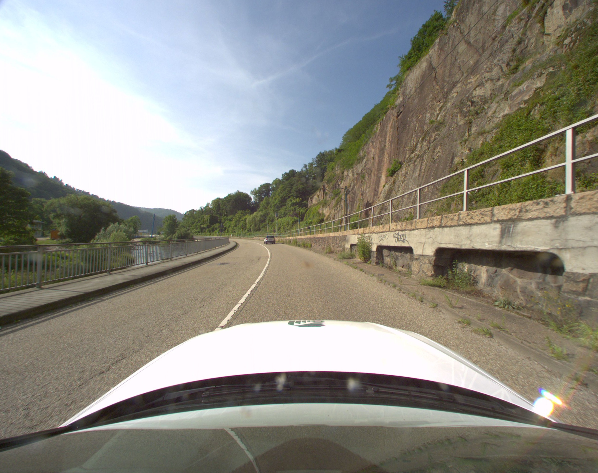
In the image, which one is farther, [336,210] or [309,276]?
[336,210]

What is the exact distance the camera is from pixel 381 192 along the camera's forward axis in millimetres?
31039

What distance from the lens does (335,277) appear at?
8134mm

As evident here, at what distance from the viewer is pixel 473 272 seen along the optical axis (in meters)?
5.62

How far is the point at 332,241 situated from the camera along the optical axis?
18232 millimetres

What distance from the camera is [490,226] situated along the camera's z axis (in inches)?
180

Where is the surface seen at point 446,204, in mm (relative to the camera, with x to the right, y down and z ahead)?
(10149, -2166, 15845)

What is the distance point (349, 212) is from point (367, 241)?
29891 millimetres

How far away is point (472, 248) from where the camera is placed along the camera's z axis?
493cm

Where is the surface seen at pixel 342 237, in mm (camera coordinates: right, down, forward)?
(2808, 179, 16175)

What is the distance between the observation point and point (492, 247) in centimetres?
444

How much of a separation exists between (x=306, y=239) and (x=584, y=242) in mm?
25165

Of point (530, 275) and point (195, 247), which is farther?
point (195, 247)

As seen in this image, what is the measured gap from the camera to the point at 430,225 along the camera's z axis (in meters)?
6.52

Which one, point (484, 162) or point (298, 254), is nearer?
point (484, 162)

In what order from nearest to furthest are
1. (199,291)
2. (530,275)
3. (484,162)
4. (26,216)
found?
(530,275), (484,162), (199,291), (26,216)

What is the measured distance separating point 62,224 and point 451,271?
10081 cm

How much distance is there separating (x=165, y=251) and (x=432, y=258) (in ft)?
43.9

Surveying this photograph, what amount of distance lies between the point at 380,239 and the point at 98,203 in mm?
92357

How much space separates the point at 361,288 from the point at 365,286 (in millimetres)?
144

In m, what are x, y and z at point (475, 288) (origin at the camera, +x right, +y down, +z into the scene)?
(4.15, 1.26, 5.38)

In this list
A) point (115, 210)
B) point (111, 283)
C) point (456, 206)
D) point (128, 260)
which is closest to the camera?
point (111, 283)

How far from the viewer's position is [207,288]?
7073 millimetres
